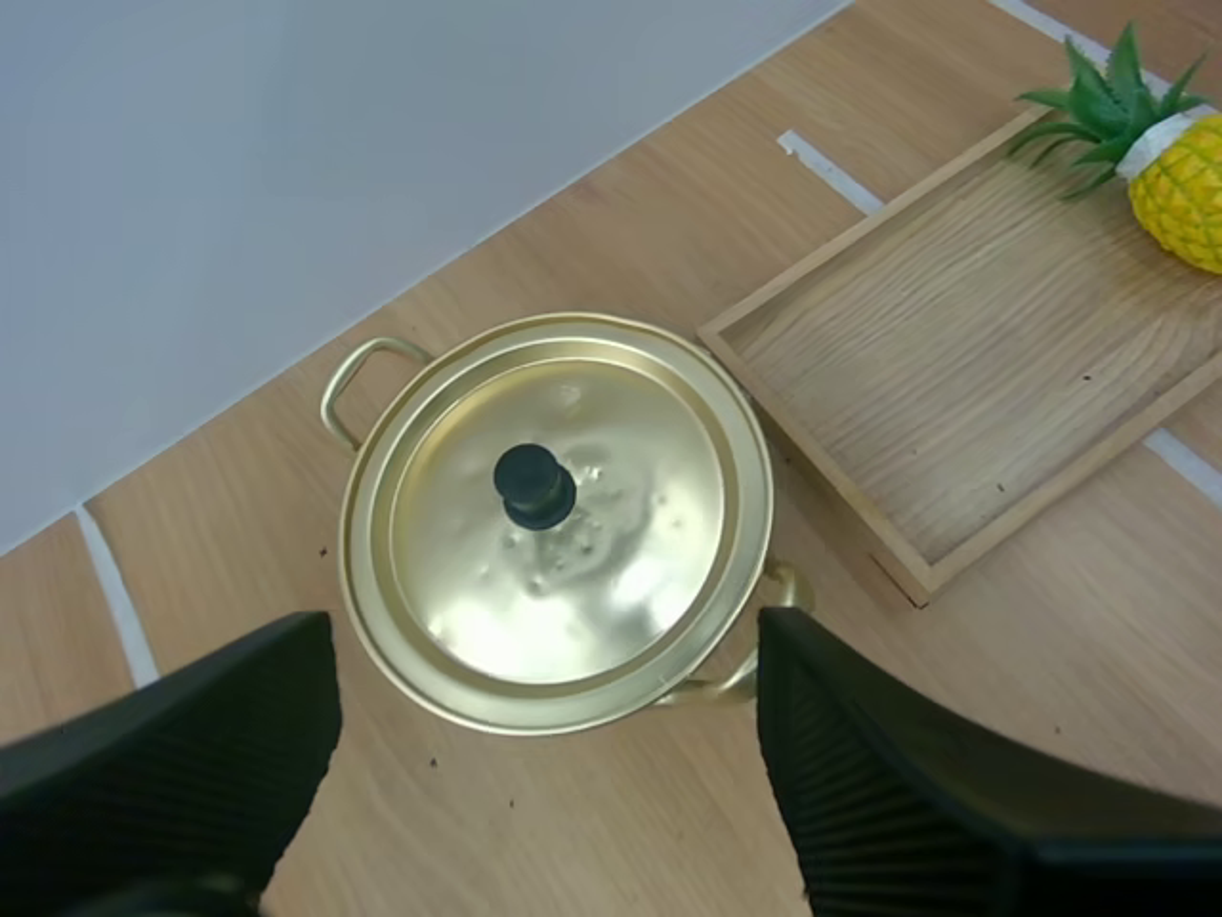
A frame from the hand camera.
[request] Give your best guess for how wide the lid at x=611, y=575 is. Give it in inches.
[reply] I'd estimate 6.6 in.
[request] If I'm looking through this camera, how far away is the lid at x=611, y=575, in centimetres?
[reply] 26.7 cm or so.
